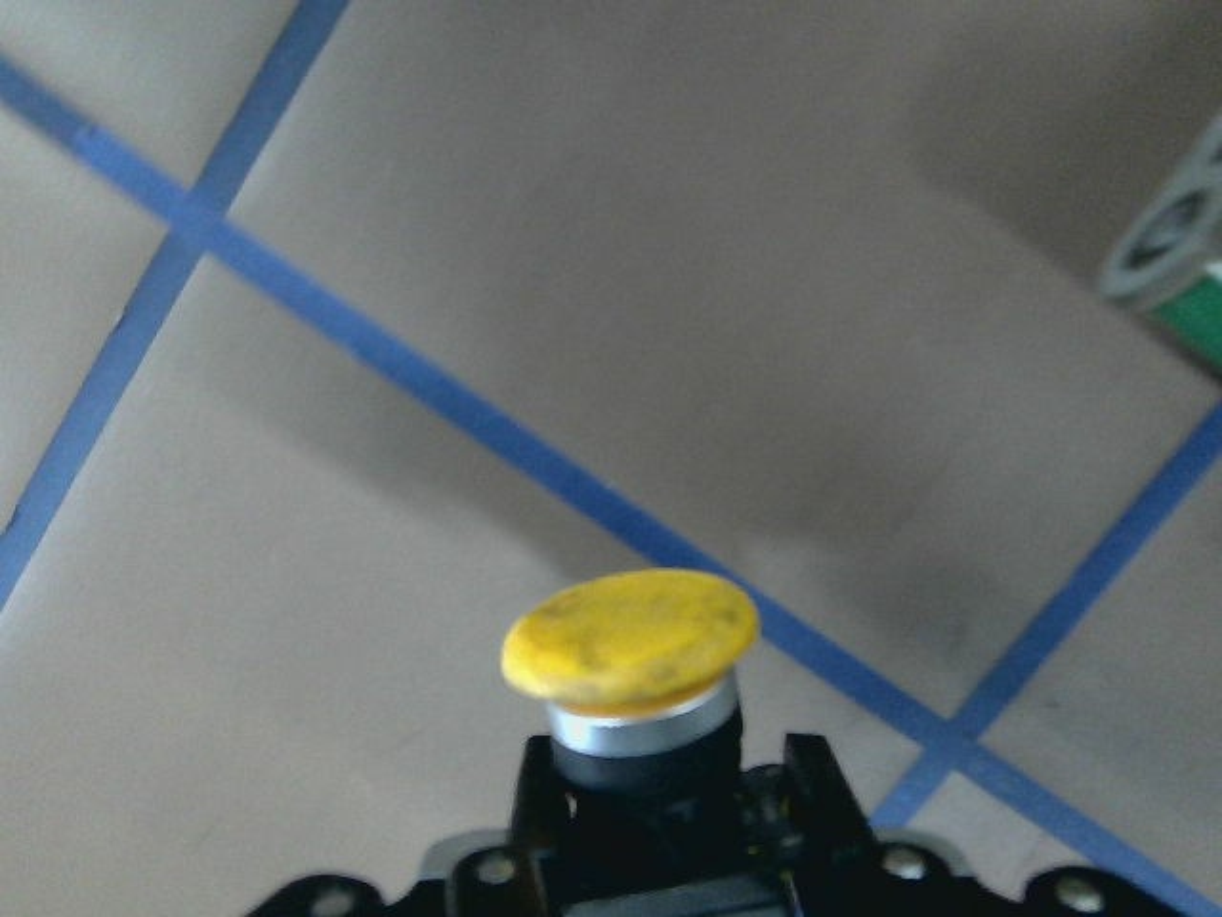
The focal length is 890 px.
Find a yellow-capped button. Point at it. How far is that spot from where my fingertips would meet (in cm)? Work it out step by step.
Where the fingertips would meet: at (684, 779), depth: about 16.0 cm
Yellow-capped button: at (625, 644), depth: about 14.4 cm
Forward = object depth - fingertip depth = 14.4 - 16.0 = -1.6 cm
Right of the fingertips: about -1.1 cm
Down from the fingertips: about -2.8 cm
Straight-line distance = sqrt(forward^2 + right^2 + down^2) = sqrt((-1.6)^2 + (-1.1)^2 + (-2.8)^2) = 3.4 cm
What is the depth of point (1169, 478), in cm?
21.5
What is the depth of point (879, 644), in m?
0.23
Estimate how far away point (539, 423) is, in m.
0.22
